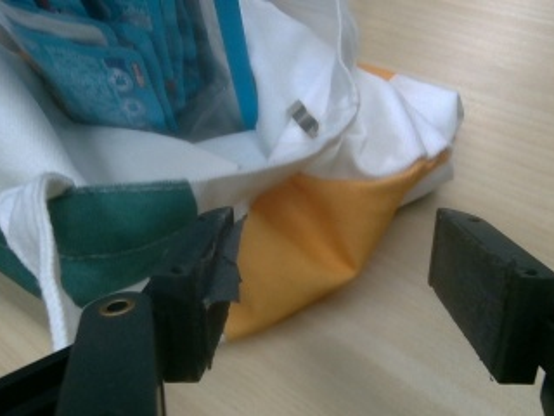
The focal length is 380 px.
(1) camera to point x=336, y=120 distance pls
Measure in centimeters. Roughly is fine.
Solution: ~17 cm
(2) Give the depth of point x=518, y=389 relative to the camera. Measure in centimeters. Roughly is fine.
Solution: ~15 cm
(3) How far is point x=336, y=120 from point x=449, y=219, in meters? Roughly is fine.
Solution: ~0.09 m
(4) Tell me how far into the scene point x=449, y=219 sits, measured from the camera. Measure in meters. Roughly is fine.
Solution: ~0.09 m
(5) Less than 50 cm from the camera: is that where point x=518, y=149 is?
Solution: Yes
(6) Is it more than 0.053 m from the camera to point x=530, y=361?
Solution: Yes
